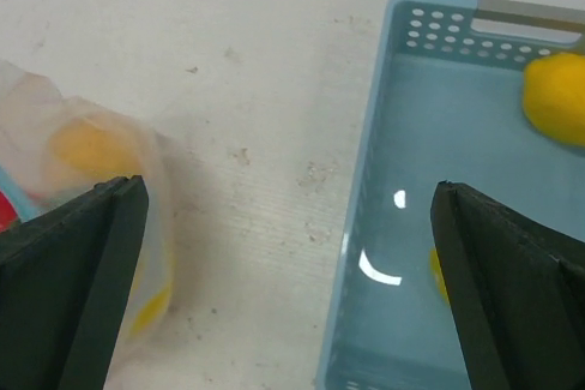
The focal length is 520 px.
Suppose a sheet of paper hides the photo's left half. Would most of the fruit-filled zip-top bag near [2, 173] be hidden? -> yes
When the lemon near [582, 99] is dragged toward the photo's centre, which side of it leads, right or left? -> left
Drag the lemon horizontally toward the nearest side edge of the frame. Which of its sides is at the front, left or right? -> right
